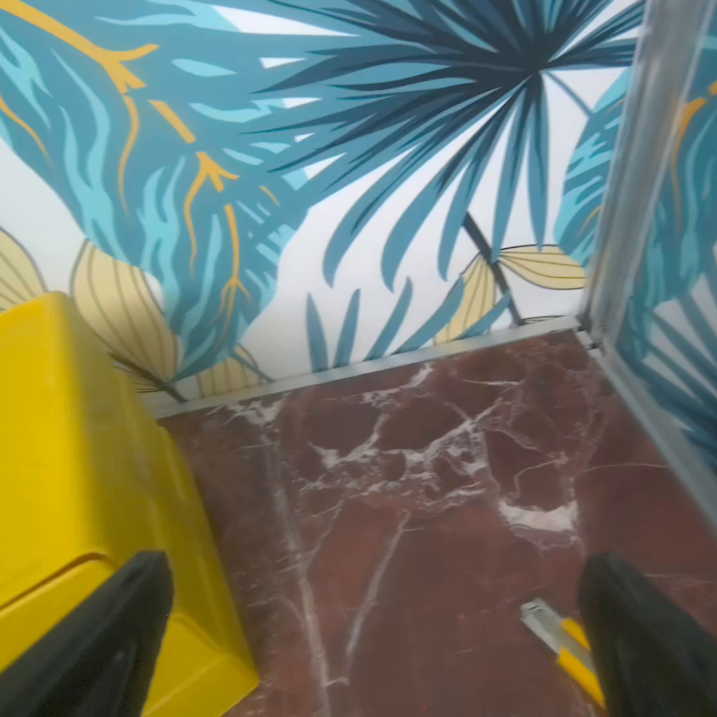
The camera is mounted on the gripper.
The utility knife @ (x=571, y=654) is how far from the camera (cm)?
That's 29.4 centimetres.
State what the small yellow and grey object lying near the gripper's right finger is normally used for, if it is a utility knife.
cutting things
For alignment with the utility knife @ (x=571, y=654), what lateral step should the arm take (cm)?
Maybe 13.4 centimetres to the right.
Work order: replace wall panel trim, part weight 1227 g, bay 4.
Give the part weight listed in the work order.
The part weight listed is 1227 g.
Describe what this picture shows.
A gripper's dark fingers are over a reddish-brown marbled surface with a yellow box-like object on the left and a small yellow and grey object on the right, in front of walls printed with blue and yellow leaves.
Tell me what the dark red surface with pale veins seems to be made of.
It seems to be made of marble, or something with a marble pattern.
